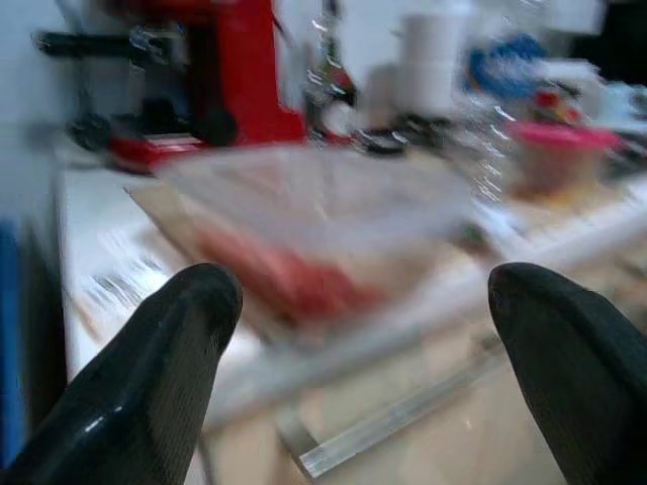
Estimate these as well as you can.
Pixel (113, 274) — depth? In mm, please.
about 302 mm
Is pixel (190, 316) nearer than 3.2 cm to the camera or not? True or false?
false
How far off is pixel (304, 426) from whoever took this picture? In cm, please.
about 21.5 cm
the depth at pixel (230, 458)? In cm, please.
about 19.6 cm
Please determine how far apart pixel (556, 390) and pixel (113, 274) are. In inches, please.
about 12.0 in
